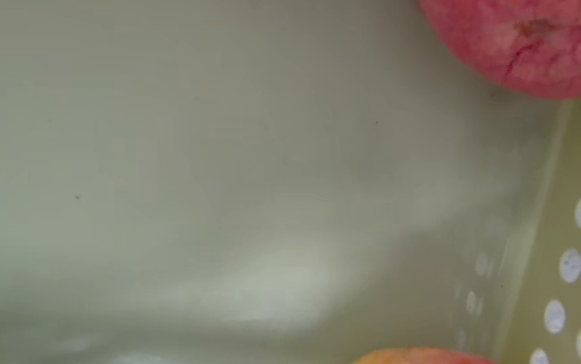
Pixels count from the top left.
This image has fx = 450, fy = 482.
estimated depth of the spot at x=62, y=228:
14.2 cm
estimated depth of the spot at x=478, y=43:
9.7 cm
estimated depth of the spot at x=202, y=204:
14.1 cm
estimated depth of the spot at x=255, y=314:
14.6 cm
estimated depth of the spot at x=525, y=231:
13.3 cm
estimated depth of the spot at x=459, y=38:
9.9 cm
